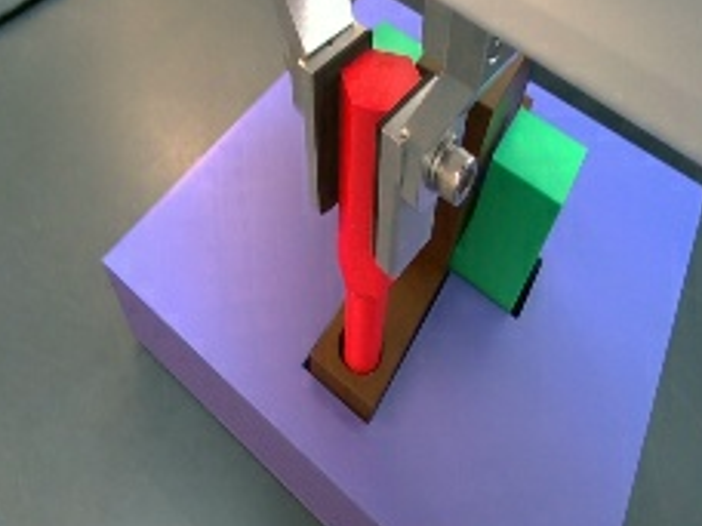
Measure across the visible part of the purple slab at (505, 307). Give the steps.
Physical size ≈ 24.0 cm
Endpoints: (312, 508), (650, 158)
Apparent size = sqrt((650 - 312)^2 + (508 - 158)^2) = 487 px
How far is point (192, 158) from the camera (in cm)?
32.1
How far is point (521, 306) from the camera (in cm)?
23.2
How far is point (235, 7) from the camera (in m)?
0.394
